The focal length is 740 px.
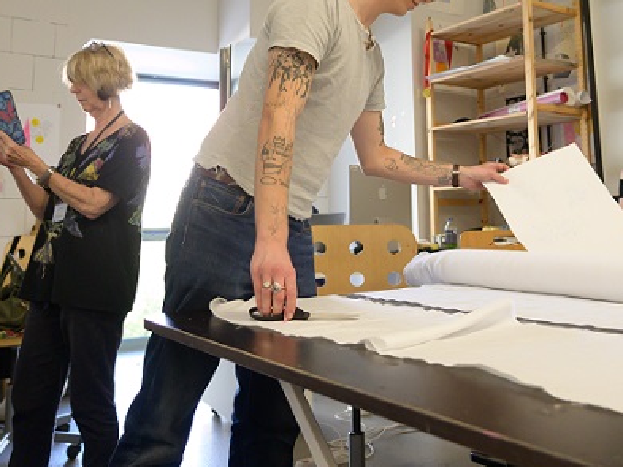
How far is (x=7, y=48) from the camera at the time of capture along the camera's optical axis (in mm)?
4323

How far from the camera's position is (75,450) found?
313 cm

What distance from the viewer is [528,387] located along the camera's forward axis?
76cm

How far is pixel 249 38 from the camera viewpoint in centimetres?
461

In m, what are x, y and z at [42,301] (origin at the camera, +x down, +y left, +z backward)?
(0.17, 0.73, -2.15)

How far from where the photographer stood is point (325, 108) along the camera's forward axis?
1486mm

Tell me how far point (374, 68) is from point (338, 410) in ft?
6.35

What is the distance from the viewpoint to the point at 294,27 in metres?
1.34

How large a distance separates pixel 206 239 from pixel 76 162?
909 mm

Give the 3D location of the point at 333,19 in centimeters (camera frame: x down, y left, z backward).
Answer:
(-43, -5, -141)

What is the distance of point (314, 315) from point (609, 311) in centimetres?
53

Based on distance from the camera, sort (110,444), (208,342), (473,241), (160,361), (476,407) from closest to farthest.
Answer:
(476,407) → (208,342) → (160,361) → (110,444) → (473,241)

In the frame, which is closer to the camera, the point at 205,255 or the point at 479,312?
the point at 479,312

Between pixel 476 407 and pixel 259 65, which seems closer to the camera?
pixel 476 407

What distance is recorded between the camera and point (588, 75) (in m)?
3.84

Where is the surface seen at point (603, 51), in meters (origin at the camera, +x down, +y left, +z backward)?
(-1.00, -1.60, -3.79)

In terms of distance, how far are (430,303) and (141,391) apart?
568 mm

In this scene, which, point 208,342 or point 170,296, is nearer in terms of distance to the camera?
point 208,342

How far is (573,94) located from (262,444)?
300cm

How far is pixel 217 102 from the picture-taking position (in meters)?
5.37

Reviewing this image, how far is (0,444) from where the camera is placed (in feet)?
10.3

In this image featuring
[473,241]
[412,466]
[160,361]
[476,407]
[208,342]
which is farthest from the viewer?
[473,241]

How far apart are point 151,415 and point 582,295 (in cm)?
86
